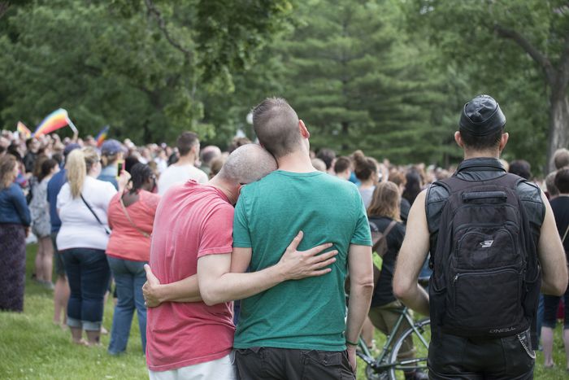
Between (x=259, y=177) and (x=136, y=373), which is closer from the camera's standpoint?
(x=259, y=177)

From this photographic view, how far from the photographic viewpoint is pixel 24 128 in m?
24.0

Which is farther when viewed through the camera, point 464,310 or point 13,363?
point 13,363

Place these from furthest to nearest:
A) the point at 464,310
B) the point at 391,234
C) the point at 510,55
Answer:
the point at 510,55 > the point at 391,234 > the point at 464,310

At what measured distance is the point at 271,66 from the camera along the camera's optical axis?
35281 millimetres

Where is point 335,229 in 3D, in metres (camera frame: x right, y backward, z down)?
(0.22, -3.40, 0.17)

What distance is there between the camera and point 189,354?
358 centimetres

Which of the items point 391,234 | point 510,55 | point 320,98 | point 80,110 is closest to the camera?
point 391,234

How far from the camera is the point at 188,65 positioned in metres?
19.6

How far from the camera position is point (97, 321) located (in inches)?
328

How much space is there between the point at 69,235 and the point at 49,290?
190 inches

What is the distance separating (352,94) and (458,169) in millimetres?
41970

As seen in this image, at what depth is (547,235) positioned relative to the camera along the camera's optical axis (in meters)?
3.57

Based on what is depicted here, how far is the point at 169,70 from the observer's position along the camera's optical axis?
74.2 feet

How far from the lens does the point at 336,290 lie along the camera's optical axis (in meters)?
3.46

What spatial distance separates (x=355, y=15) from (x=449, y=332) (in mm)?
43509

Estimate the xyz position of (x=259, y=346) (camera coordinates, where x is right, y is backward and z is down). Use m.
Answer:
(-0.11, -3.38, 0.67)

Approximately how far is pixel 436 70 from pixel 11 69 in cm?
2276

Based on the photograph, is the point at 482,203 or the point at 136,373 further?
the point at 136,373

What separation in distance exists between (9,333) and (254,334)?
609 centimetres

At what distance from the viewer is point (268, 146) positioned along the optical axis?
3510mm

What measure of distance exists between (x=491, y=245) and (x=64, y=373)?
16.3 feet

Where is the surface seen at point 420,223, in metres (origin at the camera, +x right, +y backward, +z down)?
(0.62, -3.59, 0.15)
